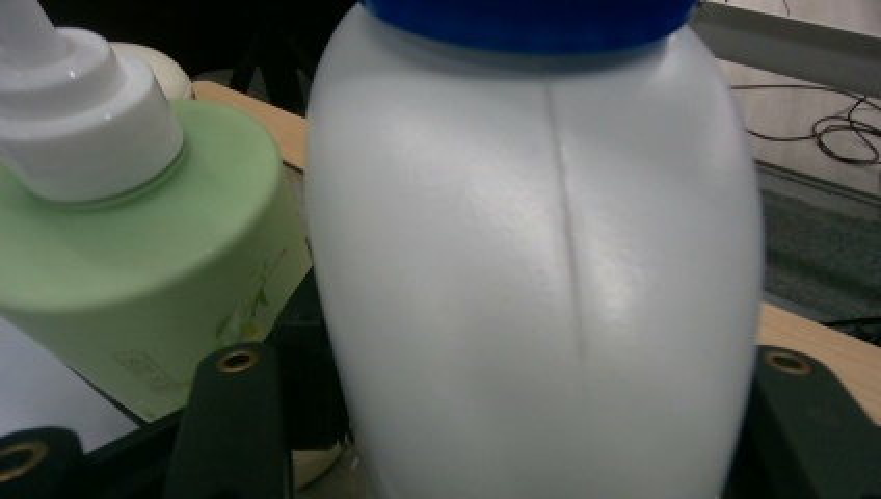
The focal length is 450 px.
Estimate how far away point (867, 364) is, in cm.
31.1
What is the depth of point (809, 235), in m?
1.208
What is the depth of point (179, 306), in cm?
10.6
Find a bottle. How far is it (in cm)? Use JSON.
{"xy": [154, 256], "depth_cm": 10.2}
